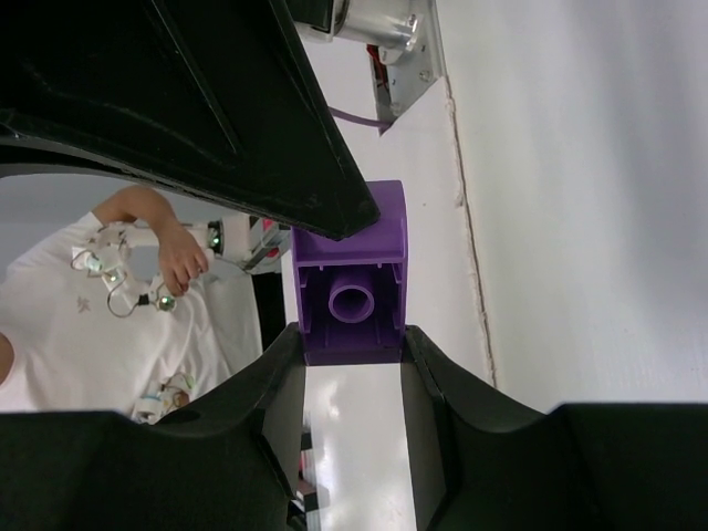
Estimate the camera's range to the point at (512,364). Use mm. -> 347
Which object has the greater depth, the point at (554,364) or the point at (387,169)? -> point at (387,169)
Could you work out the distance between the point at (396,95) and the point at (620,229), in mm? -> 296
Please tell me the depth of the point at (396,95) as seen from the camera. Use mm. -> 476
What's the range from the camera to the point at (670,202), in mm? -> 236
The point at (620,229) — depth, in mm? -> 263
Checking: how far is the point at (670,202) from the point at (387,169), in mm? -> 315
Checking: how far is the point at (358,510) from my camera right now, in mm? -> 617
